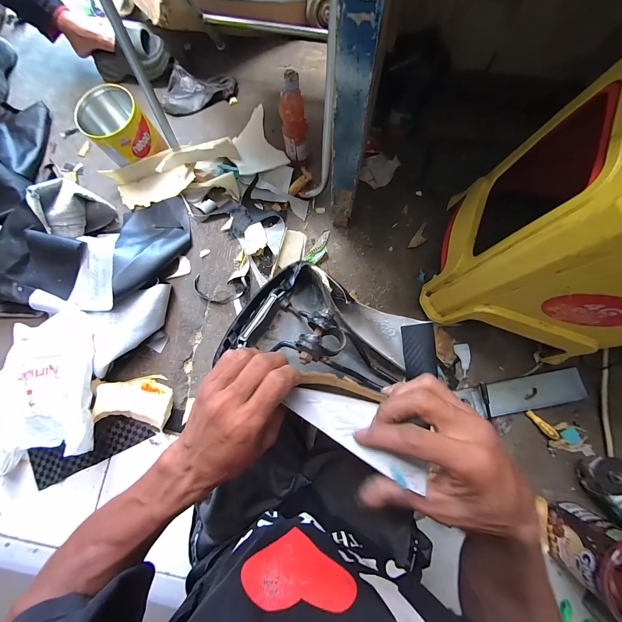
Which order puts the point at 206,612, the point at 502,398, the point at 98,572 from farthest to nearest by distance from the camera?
the point at 502,398
the point at 98,572
the point at 206,612

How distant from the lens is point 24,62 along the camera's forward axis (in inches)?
36.07

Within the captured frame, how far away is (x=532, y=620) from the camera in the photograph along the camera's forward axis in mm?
249

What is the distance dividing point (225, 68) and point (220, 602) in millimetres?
1179

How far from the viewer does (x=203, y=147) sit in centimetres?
70.8

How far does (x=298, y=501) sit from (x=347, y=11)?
0.639 meters

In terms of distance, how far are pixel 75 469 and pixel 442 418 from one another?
0.851 m

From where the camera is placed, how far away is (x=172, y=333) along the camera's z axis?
715mm

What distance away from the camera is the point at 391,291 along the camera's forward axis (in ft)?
2.330

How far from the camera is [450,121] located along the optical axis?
0.787 meters

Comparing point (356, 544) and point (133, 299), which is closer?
point (356, 544)

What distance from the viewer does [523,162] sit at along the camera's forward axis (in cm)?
46.6

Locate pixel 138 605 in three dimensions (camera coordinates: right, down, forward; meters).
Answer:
(-0.156, 0.267, 0.245)

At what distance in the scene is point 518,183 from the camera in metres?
0.466

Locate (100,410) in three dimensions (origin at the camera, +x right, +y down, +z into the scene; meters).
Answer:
(-0.488, 0.231, 0.627)

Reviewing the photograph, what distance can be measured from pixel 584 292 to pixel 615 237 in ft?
0.431

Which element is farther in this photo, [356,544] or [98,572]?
[356,544]

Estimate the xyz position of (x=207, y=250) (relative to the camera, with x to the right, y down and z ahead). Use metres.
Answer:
(-0.286, -0.168, 0.747)

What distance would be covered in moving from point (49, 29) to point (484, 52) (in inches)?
48.13

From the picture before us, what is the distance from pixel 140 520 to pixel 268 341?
0.205 m

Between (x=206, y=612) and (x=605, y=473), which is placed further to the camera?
(x=605, y=473)

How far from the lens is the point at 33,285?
686 mm

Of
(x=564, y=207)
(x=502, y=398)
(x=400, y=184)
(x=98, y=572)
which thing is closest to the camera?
(x=98, y=572)
